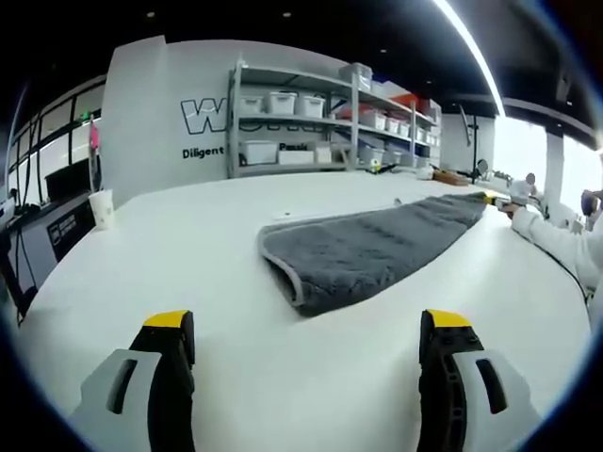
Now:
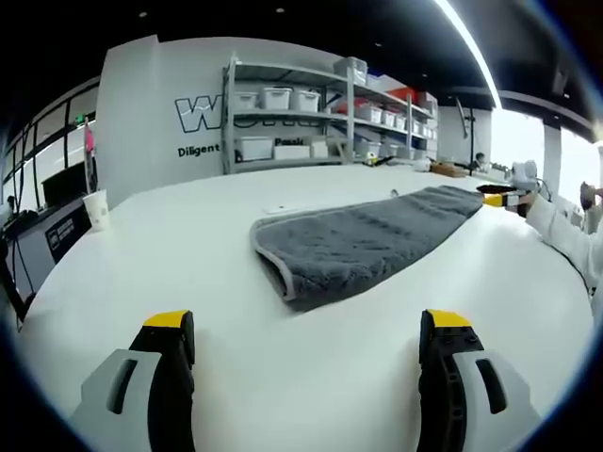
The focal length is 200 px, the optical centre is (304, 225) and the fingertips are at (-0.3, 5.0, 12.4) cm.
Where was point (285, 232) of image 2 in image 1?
[293, 239]
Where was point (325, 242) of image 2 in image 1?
[331, 250]
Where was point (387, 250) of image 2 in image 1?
[391, 259]
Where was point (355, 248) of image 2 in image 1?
[361, 256]
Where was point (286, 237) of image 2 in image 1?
[294, 245]
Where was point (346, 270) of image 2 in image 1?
[352, 278]
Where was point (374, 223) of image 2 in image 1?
[378, 232]
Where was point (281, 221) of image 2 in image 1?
[288, 228]
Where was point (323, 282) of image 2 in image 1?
[330, 289]
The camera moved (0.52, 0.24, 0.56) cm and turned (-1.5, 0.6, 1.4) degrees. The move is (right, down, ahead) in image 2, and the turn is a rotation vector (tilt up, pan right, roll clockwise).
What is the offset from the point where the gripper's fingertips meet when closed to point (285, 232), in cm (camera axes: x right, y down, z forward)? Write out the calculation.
In image 1: (293, 239)
Lens distortion: small
Corrected for the turn = (293, 239) rotated by (1.5, -0.6, -1.4) degrees = (291, 234)
Shift in x = 291 - 285 = 6 px, too small to triangulate
Estimated depth ≈ 24.4 cm
Right of the camera = (x - centre x) × depth / focal length = (285 - 304) × 24.4 / 200 = -2.3 cm
Down from the camera = (y - centre y) × depth / focal length = (232 - 225) × 24.4 / 200 = 0.9 cm
Offset = (right, down, depth) - fingertips = (-2.3, 0.9, 24.4) - (-0.3, 5.0, 12.4) = (-2.0, -4.1, 12.0) cm
If I closed now, would that point be between the fingertips? no
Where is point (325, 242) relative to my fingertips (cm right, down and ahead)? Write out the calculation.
In image 1: (331, 250)
Lens distortion: small
Corrected for the turn = (331, 250) rotated by (1.5, -0.6, -1.4) degrees = (329, 244)
Shift in x = 329 - 325 = 4 px, too small to triangulate
Estimated depth ≈ 21.8 cm
Right of the camera = (x - centre x) × depth / focal length = (325 - 304) × 21.8 / 200 = 2.3 cm
Down from the camera = (y - centre y) × depth / focal length = (242 - 225) × 21.8 / 200 = 1.9 cm
Offset = (right, down, depth) - fingertips = (2.3, 1.9, 21.8) - (-0.3, 5.0, 12.4) = (2.6, -3.1, 9.4) cm
If I closed now, would that point be between the fingertips? no
